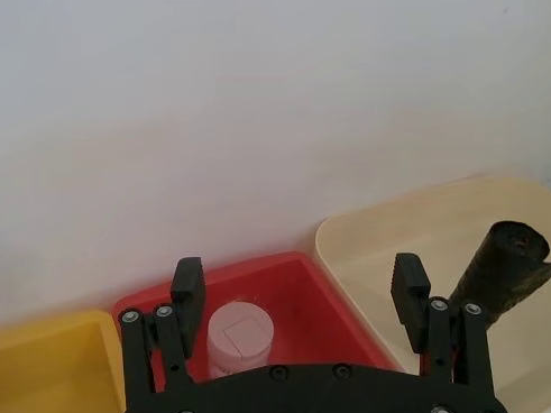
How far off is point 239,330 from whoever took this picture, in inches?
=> 13.1 in or so.
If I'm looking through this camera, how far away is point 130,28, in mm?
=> 246 mm from the camera.
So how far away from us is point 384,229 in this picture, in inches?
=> It's 20.7 in away.
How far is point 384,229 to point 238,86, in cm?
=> Somewhere around 29.0 cm.
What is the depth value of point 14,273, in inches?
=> About 11.3 in from the camera.
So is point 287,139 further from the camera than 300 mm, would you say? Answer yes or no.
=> yes
